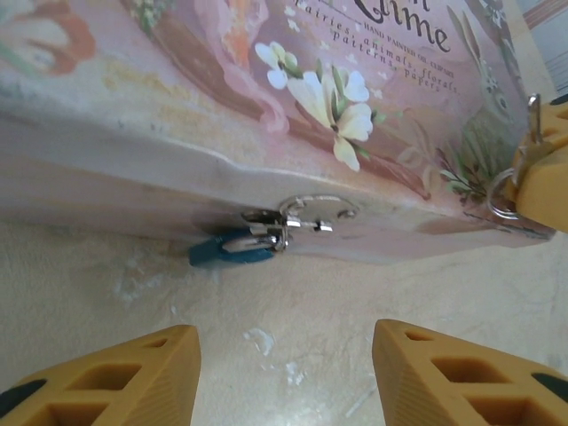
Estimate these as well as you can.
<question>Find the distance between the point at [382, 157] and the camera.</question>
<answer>The camera is 9.2 cm from the point at [382, 157].</answer>
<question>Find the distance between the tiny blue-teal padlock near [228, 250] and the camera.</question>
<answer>The camera is 11.3 cm from the tiny blue-teal padlock near [228, 250].</answer>
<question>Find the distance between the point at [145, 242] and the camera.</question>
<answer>The camera is 13.6 cm from the point at [145, 242].</answer>
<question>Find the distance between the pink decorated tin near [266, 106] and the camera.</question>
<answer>The camera is 7.5 cm from the pink decorated tin near [266, 106].</answer>
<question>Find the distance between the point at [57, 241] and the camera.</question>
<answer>The camera is 12.0 cm from the point at [57, 241].</answer>
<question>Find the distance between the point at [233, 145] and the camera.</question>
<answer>The camera is 6.8 cm from the point at [233, 145].</answer>
